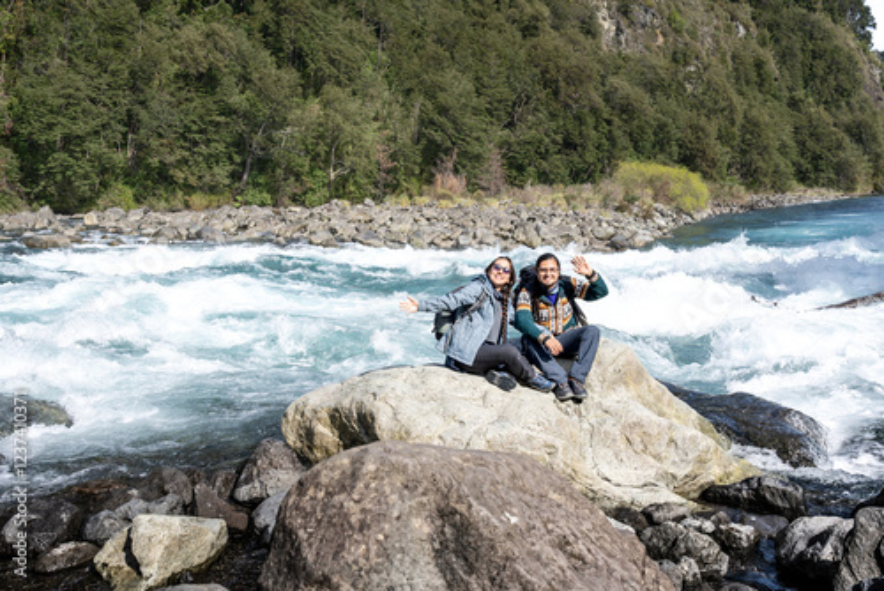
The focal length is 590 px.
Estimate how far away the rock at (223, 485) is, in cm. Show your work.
Edge pixels: (223, 469), (223, 499)
True span ≈ 29.7 cm
Span in pixels = 499 - 469 = 30 px
Depth = focal length × true span / span in pixels = 590 × 29.7 / 30 = 584.1 cm
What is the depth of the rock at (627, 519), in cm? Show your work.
Edge pixels: (614, 508), (646, 527)
True span ≈ 33.7 cm
Span in pixels = √((646 - 614)² + (527 - 508)²) = 37 px
Depth = focal length × true span / span in pixels = 590 × 33.7 / 37 = 537.4 cm
